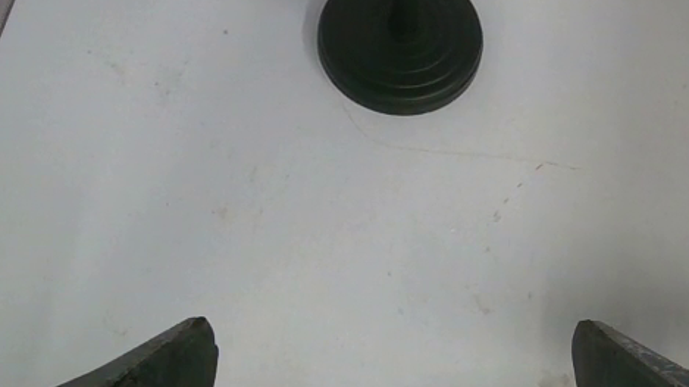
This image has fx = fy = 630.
**For alignment with the matte black stand located at column 400, row 40, what lateral step should the arm take in cm? Number only. Count right as positive.**
0.5

**Estimate the distance from the camera to the matte black stand located at column 400, row 40. Measure in cm. Number only.**
41.7

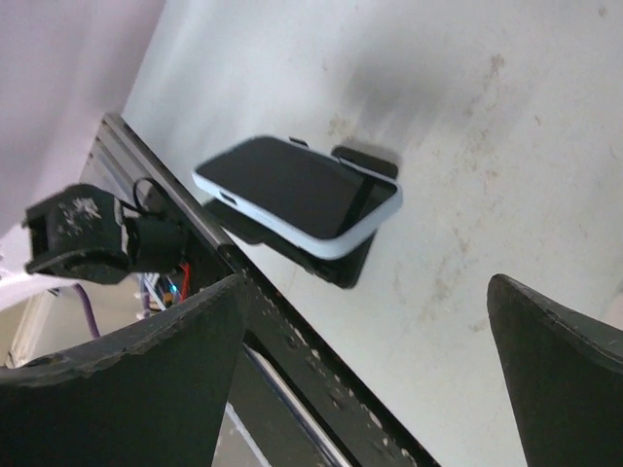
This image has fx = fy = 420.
**For alignment with the black stand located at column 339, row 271, what lateral step should the arm take in cm? Number only. Use signs: + is right.**
-2.3

**Estimate the distance from the camera to the black stand. Measure in cm. Number only.**
35.8

